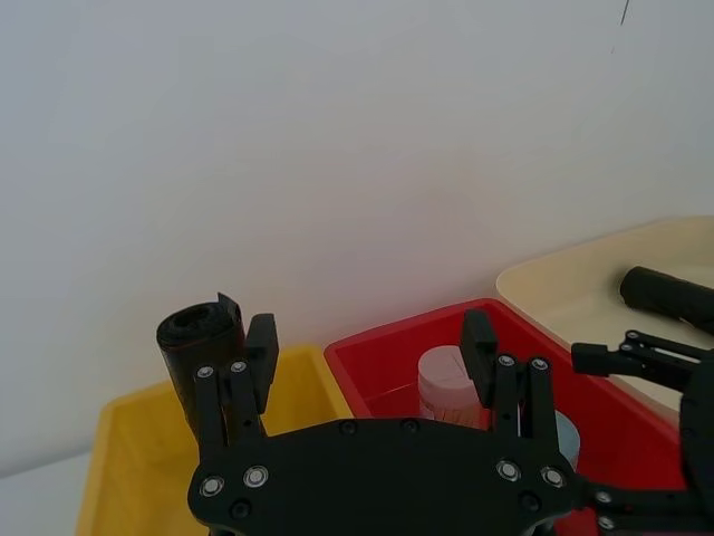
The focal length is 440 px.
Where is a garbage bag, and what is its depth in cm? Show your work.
Pixel: (671, 296)
Edges: (665, 316), (677, 278)
Apparent span = √((677 − 665)² + (316 − 278)²) = 40 px
Physical span ≈ 4.4 cm
Depth = focal length × physical span ÷ apparent span = 440 × 4.4 ÷ 40 = 48.4 cm
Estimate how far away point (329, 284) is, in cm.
40.5
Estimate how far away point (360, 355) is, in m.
0.402
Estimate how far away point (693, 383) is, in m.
0.174
